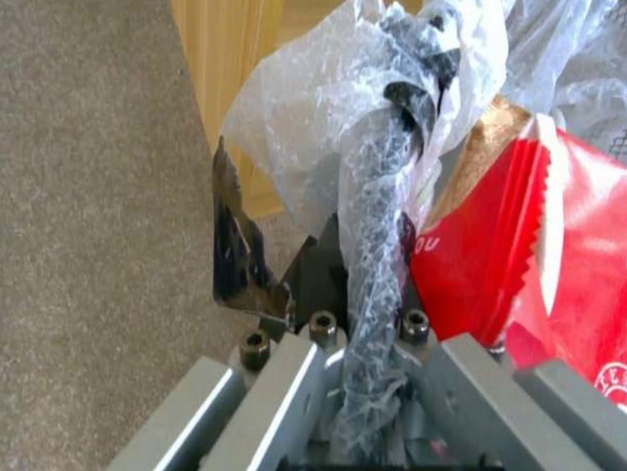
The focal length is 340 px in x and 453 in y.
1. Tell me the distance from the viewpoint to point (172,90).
Around 44.7cm.
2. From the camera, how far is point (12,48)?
The depth is 39.9cm.
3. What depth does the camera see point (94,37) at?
Around 43.9cm.
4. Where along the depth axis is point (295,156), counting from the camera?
13.2cm or so.
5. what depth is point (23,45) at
It's about 40.4cm away.
